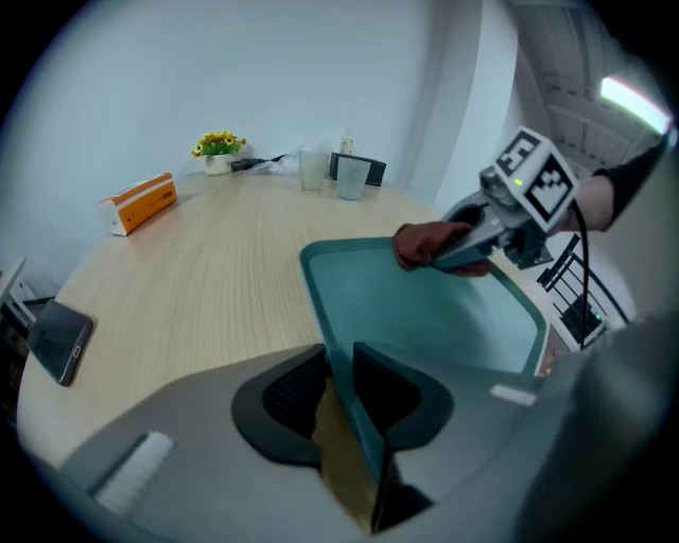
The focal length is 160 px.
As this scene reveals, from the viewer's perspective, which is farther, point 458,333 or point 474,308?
point 474,308

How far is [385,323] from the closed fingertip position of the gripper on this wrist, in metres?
0.043

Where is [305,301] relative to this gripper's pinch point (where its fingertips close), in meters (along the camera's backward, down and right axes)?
(-0.032, -0.023, -0.038)

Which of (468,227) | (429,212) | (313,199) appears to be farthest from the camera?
(429,212)

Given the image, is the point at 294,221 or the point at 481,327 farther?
the point at 294,221

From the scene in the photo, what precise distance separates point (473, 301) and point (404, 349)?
137 mm

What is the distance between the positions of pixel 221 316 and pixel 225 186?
1.451 feet

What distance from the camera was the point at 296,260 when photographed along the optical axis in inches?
7.23

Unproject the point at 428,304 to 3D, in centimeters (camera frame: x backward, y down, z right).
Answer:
(-16.0, 4.0, 9.9)

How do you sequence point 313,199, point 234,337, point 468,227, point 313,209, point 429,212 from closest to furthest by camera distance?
point 234,337 → point 468,227 → point 313,209 → point 313,199 → point 429,212

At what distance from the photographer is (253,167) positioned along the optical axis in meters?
0.514

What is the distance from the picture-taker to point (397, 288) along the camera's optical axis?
172 mm

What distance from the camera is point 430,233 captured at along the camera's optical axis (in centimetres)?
16.1

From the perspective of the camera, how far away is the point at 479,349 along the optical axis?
124mm

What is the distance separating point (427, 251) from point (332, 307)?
122 mm

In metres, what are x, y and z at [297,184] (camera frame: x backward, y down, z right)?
(-0.445, -0.257, -0.121)

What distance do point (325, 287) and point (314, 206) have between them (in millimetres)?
225

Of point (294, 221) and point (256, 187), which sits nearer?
point (294, 221)

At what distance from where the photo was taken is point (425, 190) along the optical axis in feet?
3.004

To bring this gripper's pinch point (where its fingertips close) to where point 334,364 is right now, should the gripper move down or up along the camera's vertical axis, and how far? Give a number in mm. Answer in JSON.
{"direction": "down", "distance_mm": 19}

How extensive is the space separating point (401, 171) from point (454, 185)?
1.180ft

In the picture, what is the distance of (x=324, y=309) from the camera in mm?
137

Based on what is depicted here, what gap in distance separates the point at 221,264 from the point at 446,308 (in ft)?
0.857

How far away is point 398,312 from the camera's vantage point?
0.147m

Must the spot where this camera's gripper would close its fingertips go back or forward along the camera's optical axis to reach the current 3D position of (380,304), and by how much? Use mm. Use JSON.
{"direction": "forward", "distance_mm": 41}

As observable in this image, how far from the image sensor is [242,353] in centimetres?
9.8

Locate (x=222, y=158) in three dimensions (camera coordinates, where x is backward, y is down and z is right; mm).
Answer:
(-459, -420, -440)
